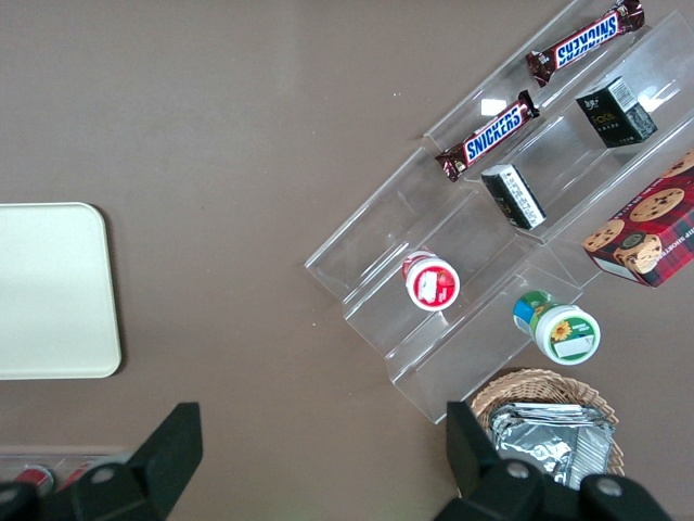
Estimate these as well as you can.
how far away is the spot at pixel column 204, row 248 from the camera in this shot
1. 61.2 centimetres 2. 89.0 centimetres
1.
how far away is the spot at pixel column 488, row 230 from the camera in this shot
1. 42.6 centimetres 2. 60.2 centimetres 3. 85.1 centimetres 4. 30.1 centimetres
2.
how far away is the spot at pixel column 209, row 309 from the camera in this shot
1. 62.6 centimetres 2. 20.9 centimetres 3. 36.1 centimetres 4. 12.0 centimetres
1.
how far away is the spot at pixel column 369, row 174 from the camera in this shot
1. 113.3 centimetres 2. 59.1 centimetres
2.
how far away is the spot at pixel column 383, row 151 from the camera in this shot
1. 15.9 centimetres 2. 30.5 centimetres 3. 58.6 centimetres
3.
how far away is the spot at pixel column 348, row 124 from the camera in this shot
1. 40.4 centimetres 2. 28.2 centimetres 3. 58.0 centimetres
3.
